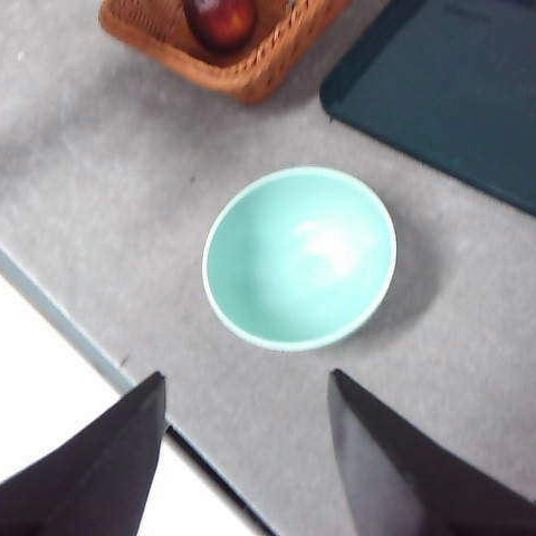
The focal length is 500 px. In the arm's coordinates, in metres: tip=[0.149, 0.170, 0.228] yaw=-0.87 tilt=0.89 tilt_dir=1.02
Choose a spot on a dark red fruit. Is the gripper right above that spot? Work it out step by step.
Dark red fruit: pixel (222, 20)
Going straight down, the gripper lands at: (370, 465)
Gap right in the image ≈ -0.077 m
Gap up in the image ≈ 0.341 m
Image right, in the arm's axes = (cos(yaw), sin(yaw)) = (cos(-0.87), sin(-0.87)) = (0.645, -0.764)
Image up, in the arm's axes = (-sin(yaw), cos(yaw)) = (0.764, 0.645)
Move = gap right · image right + gap up · image up = -0.077 · (0.645, -0.764) + 0.341 · (0.764, 0.645) = (0.211, 0.279) m
Target = tip + move = (0.149, 0.170) + (0.211, 0.279) = (0.360, 0.449) m
Length of the move = √(0.211² + 0.279²) = 0.350 m
Lined up (within 0.02 m)? 0.350 ≥ 0.02, so no
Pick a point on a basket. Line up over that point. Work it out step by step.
Basket: pixel (247, 61)
Going straight down, the gripper lands at: (370, 465)
Gap right in the image ≈ -0.050 m
Gap up in the image ≈ 0.270 m
Image right, in the arm's axes = (cos(yaw), sin(yaw)) = (cos(-0.87), sin(-0.87)) = (0.645, -0.764)
Image up, in the arm's axes = (-sin(yaw), cos(yaw)) = (0.764, 0.645)
Move = gap right · image right + gap up · image up = -0.050 · (0.645, -0.764) + 0.270 · (0.764, 0.645) = (0.174, 0.212) m
Target = tip + move = (0.149, 0.170) + (0.174, 0.212) = (0.323, 0.382) m
Length of the move = √(0.174² + 0.212²) = 0.274 m
Already lined up (within 0.02 m)? 0.274 ≥ 0.02, so no
